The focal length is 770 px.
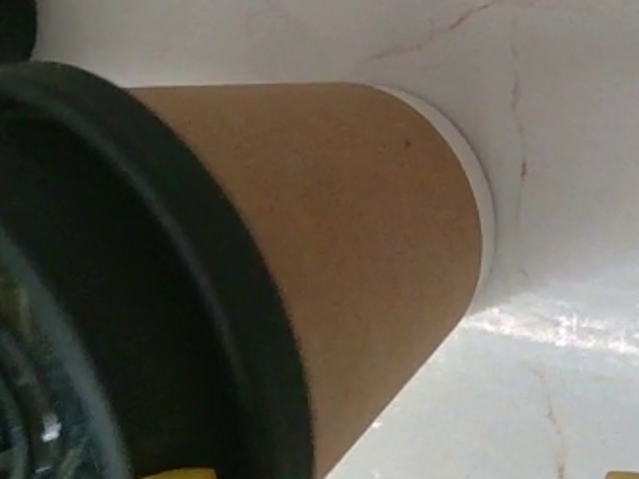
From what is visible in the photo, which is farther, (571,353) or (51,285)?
(571,353)

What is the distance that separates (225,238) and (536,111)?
0.084m

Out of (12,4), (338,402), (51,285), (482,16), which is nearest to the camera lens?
(51,285)

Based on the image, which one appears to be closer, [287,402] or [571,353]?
[287,402]

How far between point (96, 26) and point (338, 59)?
0.096m

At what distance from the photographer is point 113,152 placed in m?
0.097

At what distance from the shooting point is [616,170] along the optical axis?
146 millimetres

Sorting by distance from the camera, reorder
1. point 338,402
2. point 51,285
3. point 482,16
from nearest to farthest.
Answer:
point 51,285 < point 338,402 < point 482,16

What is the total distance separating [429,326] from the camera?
144 millimetres

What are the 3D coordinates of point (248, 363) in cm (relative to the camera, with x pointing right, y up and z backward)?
(-0.8, -1.5, -9.3)

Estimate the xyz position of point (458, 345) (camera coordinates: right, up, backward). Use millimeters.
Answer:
(34, -26, -183)

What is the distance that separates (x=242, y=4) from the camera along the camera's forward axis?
7.87 inches

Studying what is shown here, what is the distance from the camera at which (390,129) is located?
5.84 inches

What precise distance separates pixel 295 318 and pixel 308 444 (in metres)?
0.016

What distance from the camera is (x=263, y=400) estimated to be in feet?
0.307

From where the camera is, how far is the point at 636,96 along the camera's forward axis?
14.0cm

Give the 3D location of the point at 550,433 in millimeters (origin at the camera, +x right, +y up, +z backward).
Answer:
(54, -45, -173)

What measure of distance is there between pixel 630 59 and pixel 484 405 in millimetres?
89

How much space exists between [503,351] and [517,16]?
0.248ft

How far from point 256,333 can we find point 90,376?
0.063 feet

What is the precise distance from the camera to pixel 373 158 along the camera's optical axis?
0.445 ft

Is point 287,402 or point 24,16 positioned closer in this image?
point 287,402

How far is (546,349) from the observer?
168mm
